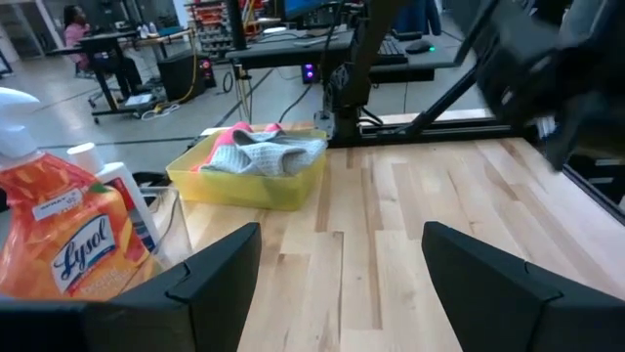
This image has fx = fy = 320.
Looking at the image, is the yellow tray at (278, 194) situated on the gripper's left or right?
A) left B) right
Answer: A) left
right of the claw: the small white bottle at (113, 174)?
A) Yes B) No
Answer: B) No
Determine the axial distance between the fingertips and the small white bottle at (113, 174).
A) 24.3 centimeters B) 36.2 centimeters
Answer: A) 24.3 centimeters
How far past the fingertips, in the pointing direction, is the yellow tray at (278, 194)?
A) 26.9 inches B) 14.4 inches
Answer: B) 14.4 inches
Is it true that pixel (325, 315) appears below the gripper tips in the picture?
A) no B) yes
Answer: B) yes
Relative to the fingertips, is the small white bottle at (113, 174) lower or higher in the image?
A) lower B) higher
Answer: B) higher
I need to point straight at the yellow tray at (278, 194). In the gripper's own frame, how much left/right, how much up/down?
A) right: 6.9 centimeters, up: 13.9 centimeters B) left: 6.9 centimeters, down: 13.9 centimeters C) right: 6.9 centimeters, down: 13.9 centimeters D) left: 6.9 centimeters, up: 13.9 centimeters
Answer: B) left: 6.9 centimeters, down: 13.9 centimeters
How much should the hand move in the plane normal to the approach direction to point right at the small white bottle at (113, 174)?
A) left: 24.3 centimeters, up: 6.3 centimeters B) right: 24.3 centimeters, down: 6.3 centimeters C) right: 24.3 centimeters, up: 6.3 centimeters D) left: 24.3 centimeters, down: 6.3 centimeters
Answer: D) left: 24.3 centimeters, down: 6.3 centimeters
